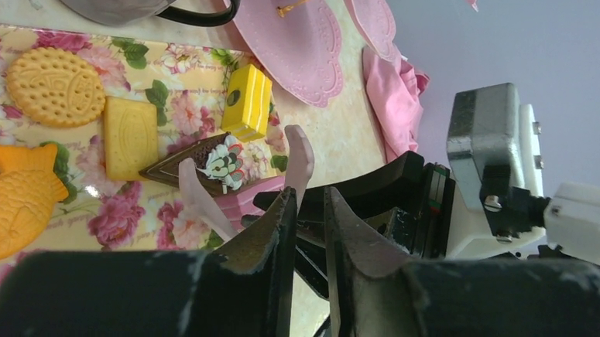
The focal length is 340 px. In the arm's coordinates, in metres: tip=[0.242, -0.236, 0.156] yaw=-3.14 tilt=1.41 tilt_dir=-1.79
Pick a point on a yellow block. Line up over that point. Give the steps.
Yellow block: pixel (245, 114)
Going straight down, the gripper lands at: (145, 230)
Offset right in the image ≈ 0.054 m
Offset up in the image ≈ 0.106 m
Image right, in the arm's axes = (cos(yaw), sin(yaw)) = (cos(-3.14), sin(-3.14)) = (-1.000, -0.002)
Image up, in the arm's axes = (-sin(yaw), cos(yaw)) = (0.002, -1.000)
Move = offset right × image right + offset up × image up = 0.054 × (-1.000, -0.002) + 0.106 × (0.002, -1.000) = (-0.054, -0.106) m
Goal = tip + move = (0.242, -0.236) + (-0.054, -0.106) = (0.188, -0.342) m
Distance to move = √((-0.054)² + (-0.106)²) = 0.119 m
Lined up before the move (within 0.02 m)? 0.119 ≥ 0.02, so no
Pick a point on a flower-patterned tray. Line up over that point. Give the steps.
Flower-patterned tray: pixel (116, 215)
Going straight down, the gripper lands at: (145, 230)
Offset right in the image ≈ -0.021 m
Offset up in the image ≈ 0.006 m
Image right, in the arm's axes = (cos(yaw), sin(yaw)) = (cos(-3.14), sin(-3.14)) = (-1.000, -0.002)
Image up, in the arm's axes = (-sin(yaw), cos(yaw)) = (0.002, -1.000)
Move = offset right × image right + offset up × image up = -0.021 × (-1.000, -0.002) + 0.006 × (0.002, -1.000) = (0.021, -0.006) m
Goal = tip + move = (0.242, -0.236) + (0.021, -0.006) = (0.263, -0.242) m
Distance to move = √(0.021² + (-0.006)²) = 0.022 m
Lined up before the move (within 0.02 m)? 0.022 ≥ 0.02, so no
